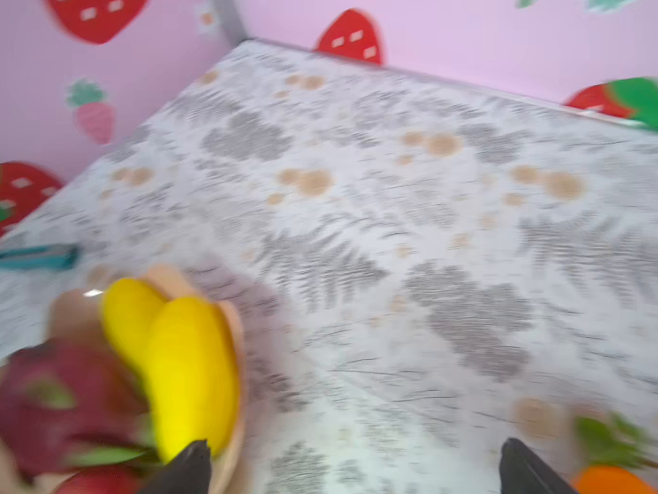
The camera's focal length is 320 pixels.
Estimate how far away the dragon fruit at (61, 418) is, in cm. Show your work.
Physical size ≈ 9.5 cm
Edge pixels: (45, 341), (72, 470)
Size in the image = √((72 − 45)² + (470 − 341)²) = 132 px
Depth = focal length × physical size ÷ size in the image = 320 × 9.5 ÷ 132 = 23.0 cm
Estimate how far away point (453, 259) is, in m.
0.333
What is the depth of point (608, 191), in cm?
34.2
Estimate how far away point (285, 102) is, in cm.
52.1
